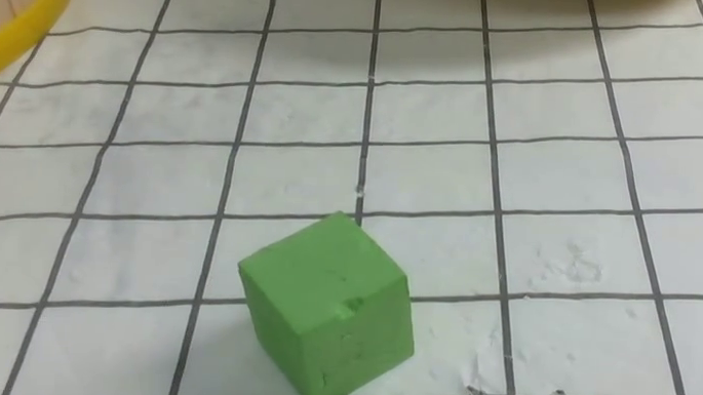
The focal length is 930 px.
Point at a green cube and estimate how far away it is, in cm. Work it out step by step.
Position in the image: (321, 278)
Edge pixels: (288, 236), (374, 378)
Size in the image = √((374 − 288)² + (378 − 236)²) = 166 px
True size ≈ 4.7 cm
Depth = focal length × true size / size in the image = 930 × 4.7 / 166 = 26.3 cm
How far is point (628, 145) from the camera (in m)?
0.345
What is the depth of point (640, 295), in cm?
29.1
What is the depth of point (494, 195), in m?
0.328
